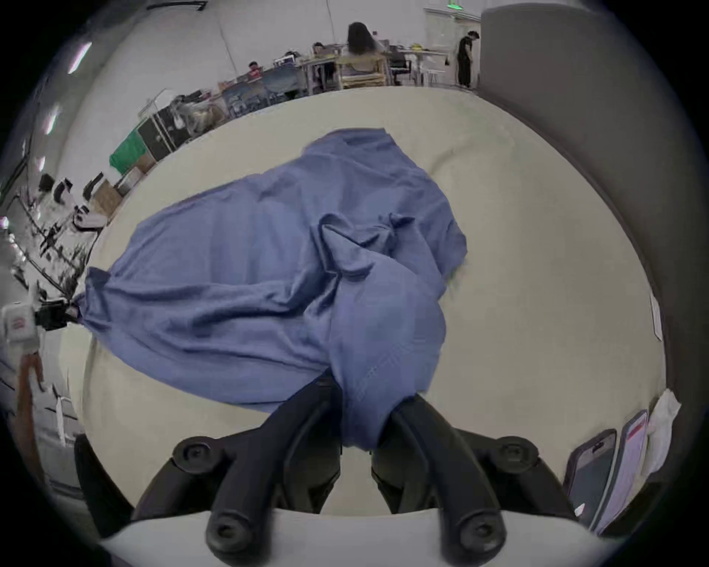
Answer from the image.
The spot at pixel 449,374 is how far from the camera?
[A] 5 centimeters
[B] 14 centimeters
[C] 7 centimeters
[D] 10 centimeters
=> B
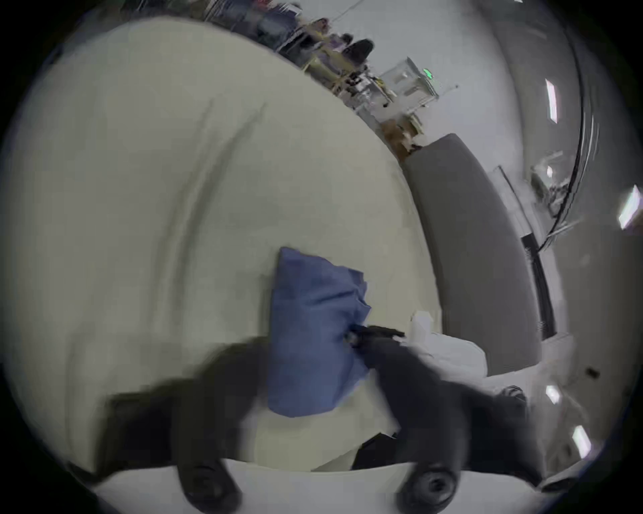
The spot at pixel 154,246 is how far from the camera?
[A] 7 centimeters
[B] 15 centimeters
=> B
